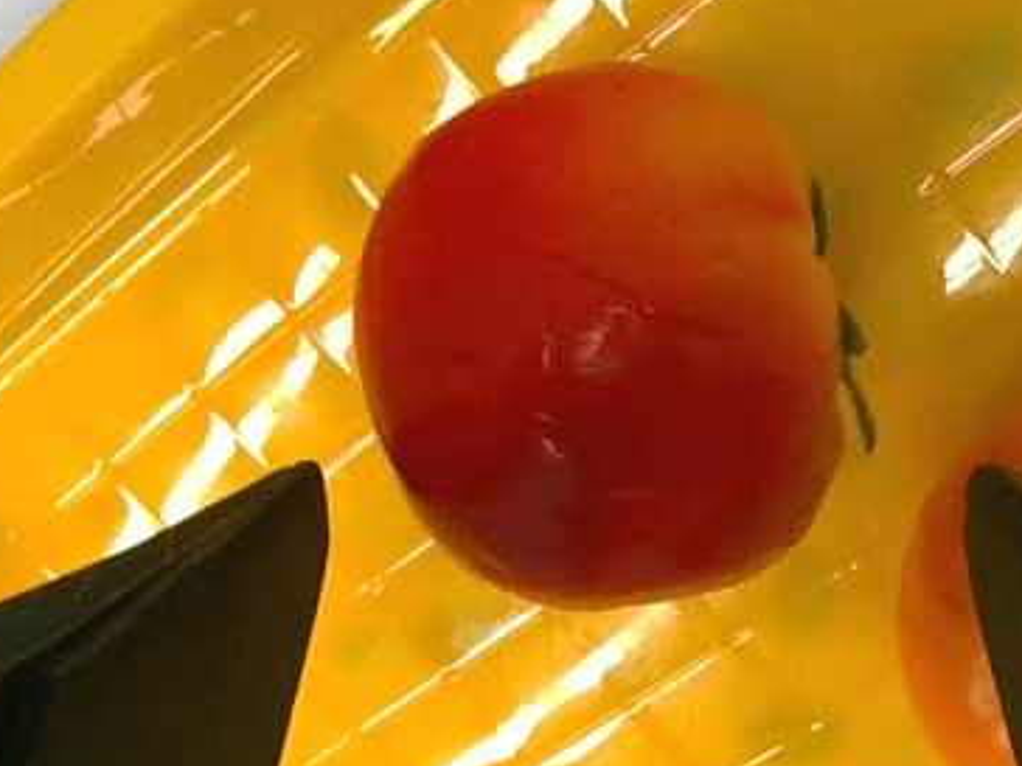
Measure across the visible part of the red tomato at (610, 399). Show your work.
Physical size ~ 7.0 cm
Opposite edges: (546, 78), (651, 601)
Size in the image = sqrt((651 - 546)**2 + (601 - 78)**2) = 533 px
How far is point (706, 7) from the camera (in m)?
0.188
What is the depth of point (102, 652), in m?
0.089
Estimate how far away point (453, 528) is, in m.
0.142
